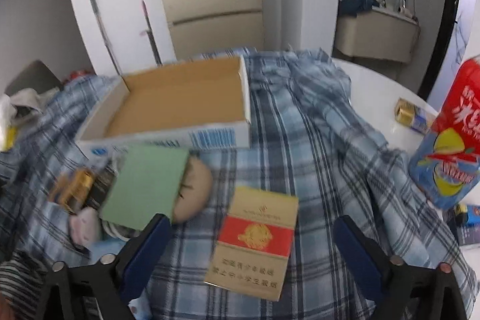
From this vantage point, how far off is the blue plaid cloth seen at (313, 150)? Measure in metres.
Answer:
0.227 metres
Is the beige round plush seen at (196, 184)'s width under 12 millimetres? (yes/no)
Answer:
no
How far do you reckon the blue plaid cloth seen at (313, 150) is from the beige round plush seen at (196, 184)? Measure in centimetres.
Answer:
13.3 centimetres
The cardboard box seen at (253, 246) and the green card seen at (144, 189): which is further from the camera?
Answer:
the green card
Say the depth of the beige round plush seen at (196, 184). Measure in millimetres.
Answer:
187 millimetres
